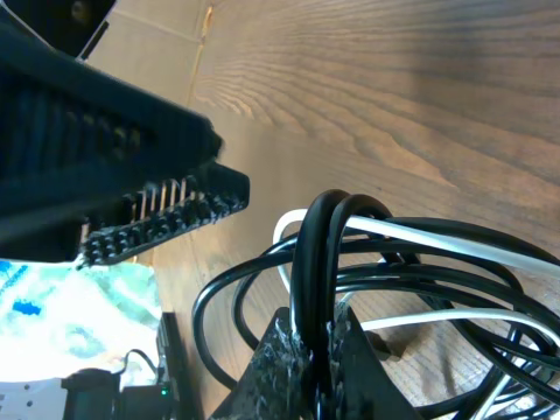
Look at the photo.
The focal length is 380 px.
From where the picture was taken, pixel <40, 342> is about 102.5 cm away.
Between pixel <105, 155> and pixel <316, 267>, the more distant from the lens is pixel <105, 155>.
The depth at pixel <180, 84> is 93.6 cm.
